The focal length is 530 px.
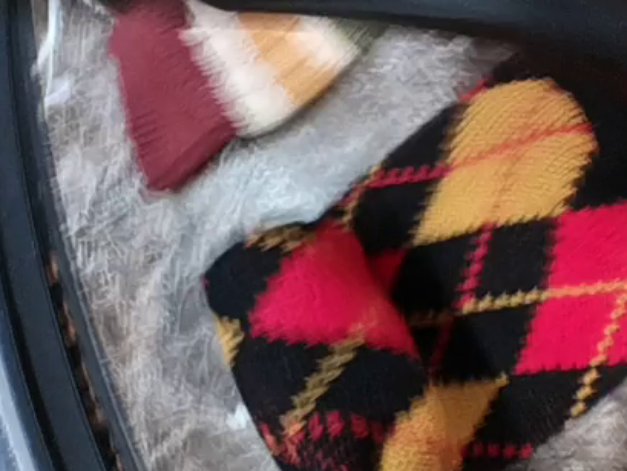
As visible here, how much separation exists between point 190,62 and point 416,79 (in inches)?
2.64

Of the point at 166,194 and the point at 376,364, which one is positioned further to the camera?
the point at 166,194

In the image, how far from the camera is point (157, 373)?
0.490ft

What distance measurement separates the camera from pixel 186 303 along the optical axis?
14.8 centimetres

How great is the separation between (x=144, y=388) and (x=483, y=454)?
0.330 feet

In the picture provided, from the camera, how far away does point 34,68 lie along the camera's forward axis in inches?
7.98

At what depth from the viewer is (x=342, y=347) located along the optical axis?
0.281 feet

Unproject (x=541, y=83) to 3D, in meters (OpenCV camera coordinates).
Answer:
(0.052, -0.035, 0.109)

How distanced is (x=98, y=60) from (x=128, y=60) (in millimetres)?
25

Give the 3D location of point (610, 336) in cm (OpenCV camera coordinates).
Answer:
(6.1, 2.1, 9.5)

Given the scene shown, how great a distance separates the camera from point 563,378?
98 mm

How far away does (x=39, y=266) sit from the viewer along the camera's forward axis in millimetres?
180

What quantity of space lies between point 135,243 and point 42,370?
2.60 inches

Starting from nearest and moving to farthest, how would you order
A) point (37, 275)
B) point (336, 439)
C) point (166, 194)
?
point (336, 439) → point (166, 194) → point (37, 275)

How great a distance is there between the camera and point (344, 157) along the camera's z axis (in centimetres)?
13.3

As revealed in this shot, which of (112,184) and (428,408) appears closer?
(428,408)

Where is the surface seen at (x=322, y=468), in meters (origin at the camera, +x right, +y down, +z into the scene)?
(0.001, 0.038, 0.079)

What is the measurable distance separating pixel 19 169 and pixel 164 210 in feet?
0.29

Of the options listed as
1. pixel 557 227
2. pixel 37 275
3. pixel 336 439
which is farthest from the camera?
pixel 37 275

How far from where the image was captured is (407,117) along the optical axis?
0.417 ft

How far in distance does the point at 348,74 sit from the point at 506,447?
10.1 centimetres

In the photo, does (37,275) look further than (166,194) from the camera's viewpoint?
Yes

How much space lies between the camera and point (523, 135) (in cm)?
10.8
